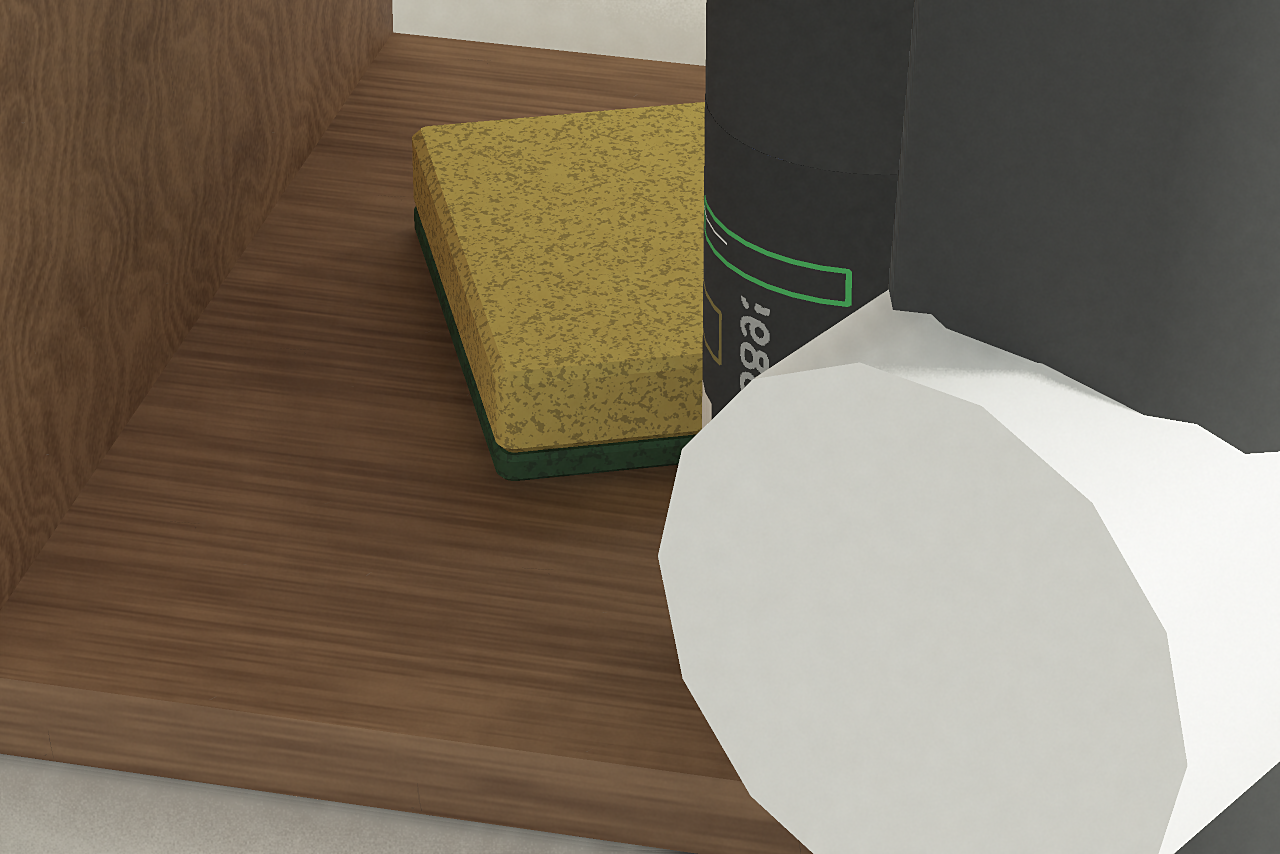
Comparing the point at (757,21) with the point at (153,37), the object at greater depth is the point at (153,37).
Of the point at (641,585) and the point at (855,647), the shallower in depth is the point at (855,647).
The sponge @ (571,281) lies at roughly 93.3 cm from the camera.
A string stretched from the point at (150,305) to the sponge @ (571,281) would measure 8.6 cm.
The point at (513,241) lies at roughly 94.7 cm from the camera.
